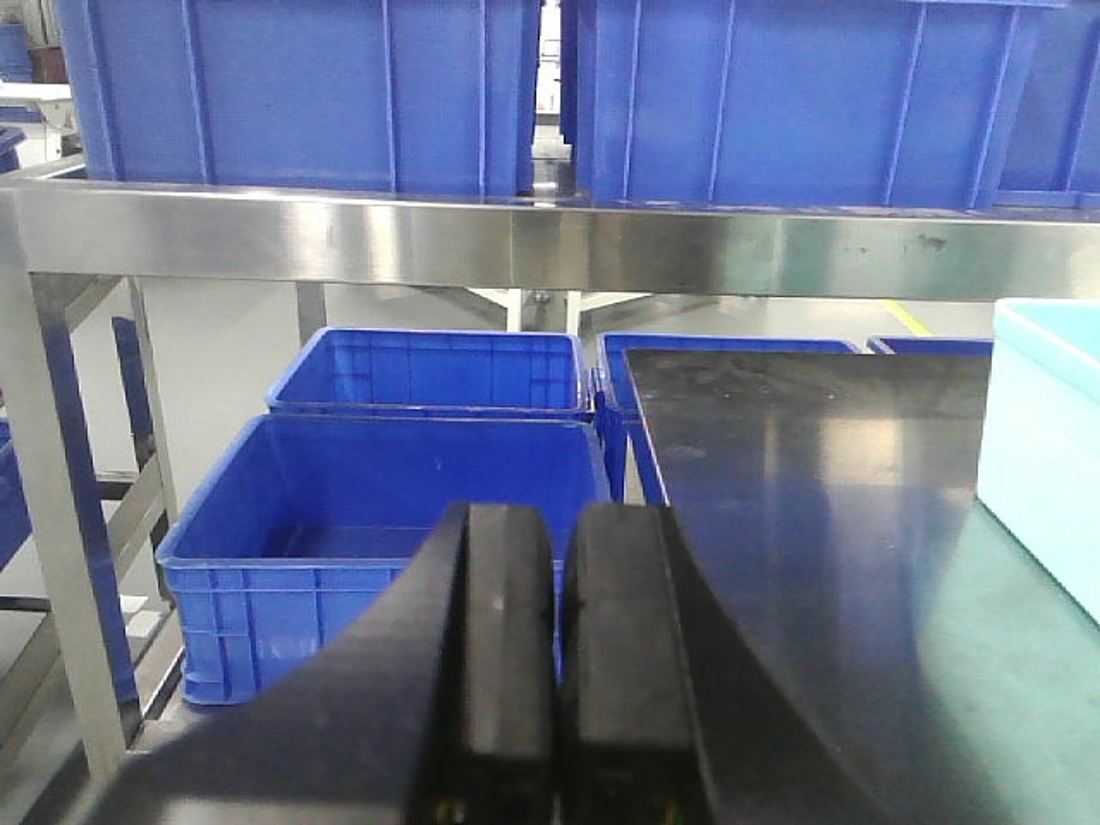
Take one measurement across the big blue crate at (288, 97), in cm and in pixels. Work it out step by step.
Actual size ~ 32.8 cm
Opposite edges: (76, 97), (533, 97)
Size in pixels = 533 - 76 = 457 px
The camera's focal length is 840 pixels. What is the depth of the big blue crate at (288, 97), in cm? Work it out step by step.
Distance from the camera = focal length * actual size / size in pixels = 840 * 32.8 / 457 = 60.3 cm
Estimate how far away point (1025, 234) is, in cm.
60.1
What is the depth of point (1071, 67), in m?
0.678
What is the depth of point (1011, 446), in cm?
39.9
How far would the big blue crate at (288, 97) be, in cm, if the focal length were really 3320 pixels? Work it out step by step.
Distance from the camera = focal length * actual size / size in pixels = 3320 * 32.8 / 457 = 238.3 cm
